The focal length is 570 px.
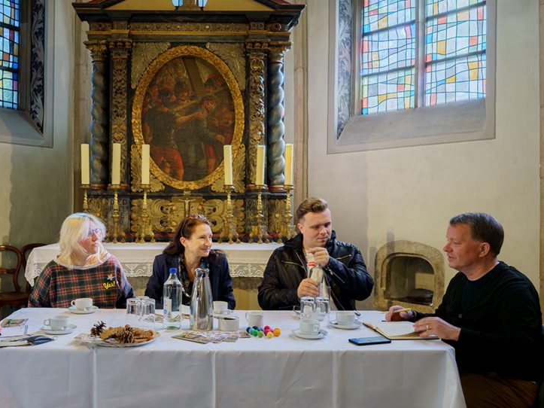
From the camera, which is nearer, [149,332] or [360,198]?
[149,332]

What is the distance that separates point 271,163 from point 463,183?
215 cm

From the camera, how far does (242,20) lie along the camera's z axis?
662 cm

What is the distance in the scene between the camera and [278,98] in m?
6.67

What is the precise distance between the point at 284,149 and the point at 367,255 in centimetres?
173

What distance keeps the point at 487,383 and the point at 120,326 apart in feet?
5.74

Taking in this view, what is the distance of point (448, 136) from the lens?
6400 millimetres

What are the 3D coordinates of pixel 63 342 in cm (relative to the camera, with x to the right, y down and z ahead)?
(-92, 62, 254)

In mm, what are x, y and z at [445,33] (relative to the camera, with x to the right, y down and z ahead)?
(2122, -2081, 6970)

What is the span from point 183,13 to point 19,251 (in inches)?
133

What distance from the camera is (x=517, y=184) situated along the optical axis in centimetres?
576

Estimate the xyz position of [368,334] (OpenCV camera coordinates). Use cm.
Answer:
(46, 63, 274)

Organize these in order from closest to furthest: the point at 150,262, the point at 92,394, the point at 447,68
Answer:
the point at 92,394 → the point at 150,262 → the point at 447,68

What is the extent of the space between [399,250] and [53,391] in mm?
5013

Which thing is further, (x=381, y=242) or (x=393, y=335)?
(x=381, y=242)

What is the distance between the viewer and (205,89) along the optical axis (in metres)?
6.65

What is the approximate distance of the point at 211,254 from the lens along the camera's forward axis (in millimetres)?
3869

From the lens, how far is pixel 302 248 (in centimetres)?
372

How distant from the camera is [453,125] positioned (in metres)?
6.47

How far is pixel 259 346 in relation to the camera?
8.15 ft

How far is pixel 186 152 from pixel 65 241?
3197 mm

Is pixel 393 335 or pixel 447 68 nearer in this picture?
pixel 393 335

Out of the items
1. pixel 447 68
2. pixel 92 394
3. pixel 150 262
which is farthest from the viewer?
pixel 447 68
